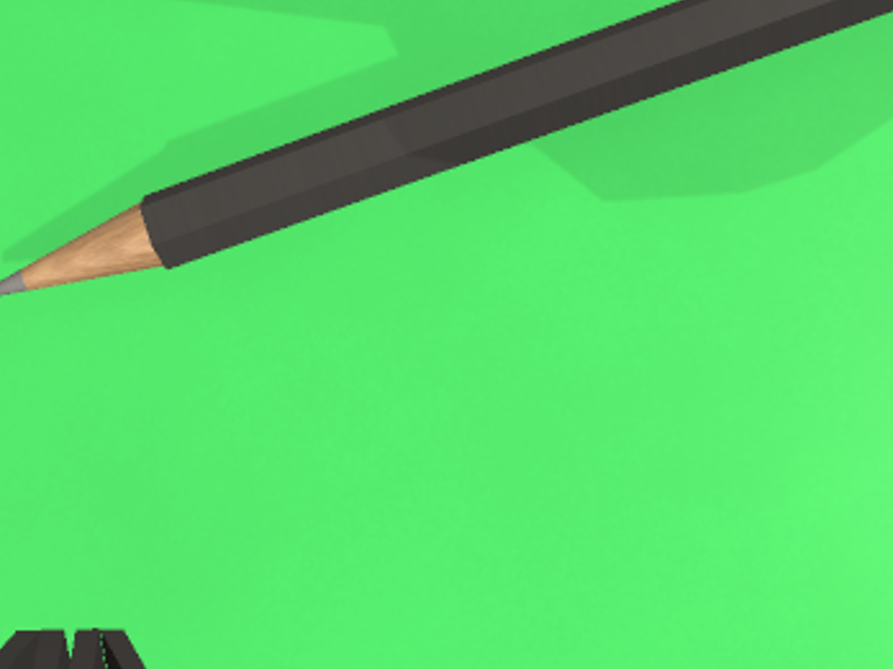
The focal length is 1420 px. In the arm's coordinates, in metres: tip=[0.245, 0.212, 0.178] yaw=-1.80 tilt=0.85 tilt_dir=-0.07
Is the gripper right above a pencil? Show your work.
Pencil: at (596, 73)
Going straight down, the gripper lands at: (284, 581)
Error right in the image ≈ 0.039 m
Error up in the image ≈ 0.058 m
Image right, in the arm's axes = (cos(yaw), sin(yaw)) = (cos(-1.80), sin(-1.80)) = (-0.227, -0.974)
Image up, in the arm's axes = (-sin(yaw), cos(yaw)) = (0.974, -0.227)
Move = error right × image right + error up × image up = 0.039 × (-0.227, -0.974) + 0.058 × (0.974, -0.227) = (0.048, -0.051) m
New position = tip + move = (0.245, 0.212) + (0.048, -0.051) = (0.293, 0.161) m
Distance to move = √(0.048² + (-0.051)²) = 0.070 m
Lined up (within 0.02 m)? 0.070 ≥ 0.02, so no
